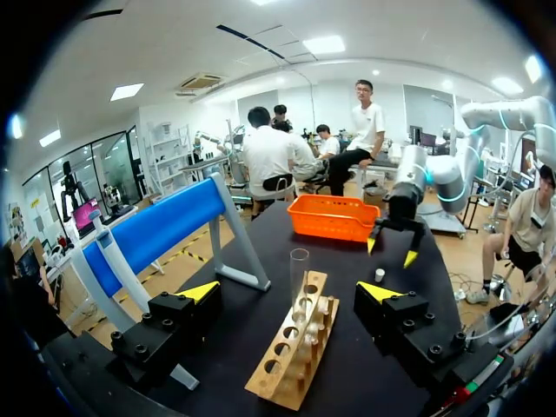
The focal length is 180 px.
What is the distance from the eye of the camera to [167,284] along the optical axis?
4.572ft

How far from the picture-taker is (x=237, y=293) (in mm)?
406

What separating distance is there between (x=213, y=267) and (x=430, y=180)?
67.4 centimetres

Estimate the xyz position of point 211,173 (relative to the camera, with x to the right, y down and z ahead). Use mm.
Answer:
(-2148, -1250, 4872)

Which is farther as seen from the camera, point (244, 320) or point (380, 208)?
point (380, 208)

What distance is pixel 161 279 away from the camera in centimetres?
145.3

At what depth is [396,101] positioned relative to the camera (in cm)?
360.0

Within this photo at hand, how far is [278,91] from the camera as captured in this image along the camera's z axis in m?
4.759

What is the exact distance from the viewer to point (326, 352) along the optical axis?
0.256 m

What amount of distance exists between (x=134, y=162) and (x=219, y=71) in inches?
140.85

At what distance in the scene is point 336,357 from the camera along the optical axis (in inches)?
9.56

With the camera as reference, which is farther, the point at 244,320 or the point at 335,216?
the point at 335,216

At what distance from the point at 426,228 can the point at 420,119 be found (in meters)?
5.183

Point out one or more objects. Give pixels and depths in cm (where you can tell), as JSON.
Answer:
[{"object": "tube", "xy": [299, 267], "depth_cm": 19.4}, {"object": "pipette", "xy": [114, 259]}, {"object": "blue stand", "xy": [164, 227], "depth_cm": 22.7}]

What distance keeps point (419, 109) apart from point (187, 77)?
5.713 metres

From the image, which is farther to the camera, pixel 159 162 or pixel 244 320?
pixel 159 162

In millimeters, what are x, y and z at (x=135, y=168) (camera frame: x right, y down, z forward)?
(-4468, -1444, 3930)

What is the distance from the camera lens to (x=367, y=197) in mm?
2163
